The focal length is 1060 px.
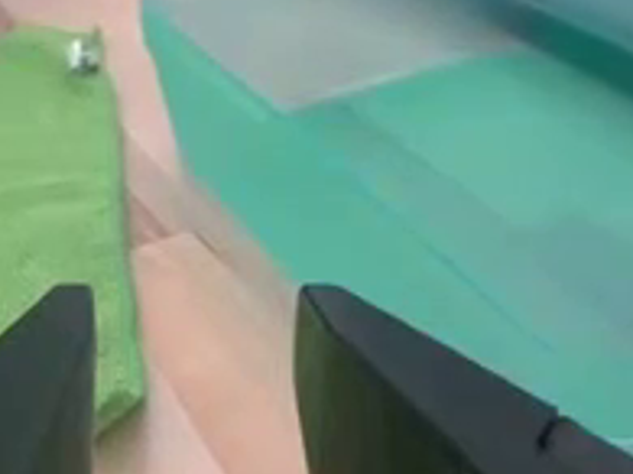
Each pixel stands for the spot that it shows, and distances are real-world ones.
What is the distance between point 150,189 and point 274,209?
76 millimetres

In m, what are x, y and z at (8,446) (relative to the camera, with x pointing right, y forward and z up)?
(-0.020, 0.068, -0.014)

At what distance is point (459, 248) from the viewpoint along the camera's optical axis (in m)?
0.367

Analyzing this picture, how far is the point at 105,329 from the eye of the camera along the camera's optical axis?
33.2cm

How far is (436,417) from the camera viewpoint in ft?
0.260

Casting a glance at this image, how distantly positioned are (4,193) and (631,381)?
0.258 metres

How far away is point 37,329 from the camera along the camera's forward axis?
9.0 centimetres

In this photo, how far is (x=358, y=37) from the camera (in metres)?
0.453

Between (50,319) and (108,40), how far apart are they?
454 millimetres

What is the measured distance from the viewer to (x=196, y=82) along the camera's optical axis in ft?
1.214

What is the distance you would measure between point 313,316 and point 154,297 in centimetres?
25.3

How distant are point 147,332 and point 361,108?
15.9cm

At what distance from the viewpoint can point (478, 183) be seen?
399 mm

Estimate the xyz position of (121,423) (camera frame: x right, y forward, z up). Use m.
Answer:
(-0.056, 0.299, -0.053)

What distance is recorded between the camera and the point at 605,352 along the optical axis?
324 millimetres

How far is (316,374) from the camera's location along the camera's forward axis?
101 millimetres

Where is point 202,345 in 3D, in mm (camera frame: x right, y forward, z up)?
(-36, 327, -33)
